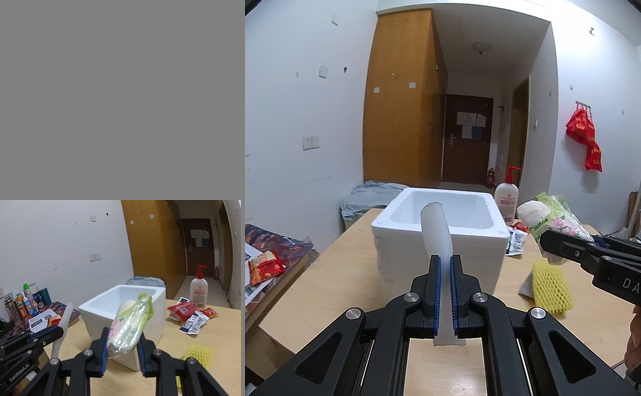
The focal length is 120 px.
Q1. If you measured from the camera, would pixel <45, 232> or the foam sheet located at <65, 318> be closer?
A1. The foam sheet located at <65, 318> is the nearer one.

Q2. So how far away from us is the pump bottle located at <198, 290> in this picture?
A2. It's 39.2 cm away.

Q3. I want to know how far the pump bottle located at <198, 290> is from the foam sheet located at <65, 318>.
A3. They're about 47.1 cm apart.

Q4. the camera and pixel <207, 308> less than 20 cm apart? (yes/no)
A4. no

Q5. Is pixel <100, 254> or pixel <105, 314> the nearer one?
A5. Pixel <105, 314>.

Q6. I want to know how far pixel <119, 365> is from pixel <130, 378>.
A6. The distance is about 5.6 cm.

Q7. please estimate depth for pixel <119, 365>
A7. Looks like 27.9 cm.

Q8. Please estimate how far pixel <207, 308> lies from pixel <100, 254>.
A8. About 132.1 cm.

